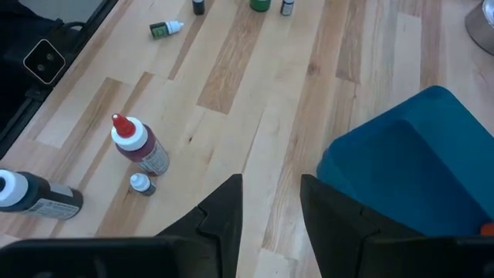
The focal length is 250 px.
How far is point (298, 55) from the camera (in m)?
0.387
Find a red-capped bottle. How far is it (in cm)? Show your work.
Location: (137, 144)
Edges: (127, 158), (150, 128)
Apparent size = sqrt((150 - 127)**2 + (158 - 128)**2) = 38 px
Physical size ~ 3.4 cm
Depth = focal length * physical size / apparent size = 250 * 3.4 / 38 = 22.4 cm
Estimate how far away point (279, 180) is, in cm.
31.0
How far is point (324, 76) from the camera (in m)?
0.376
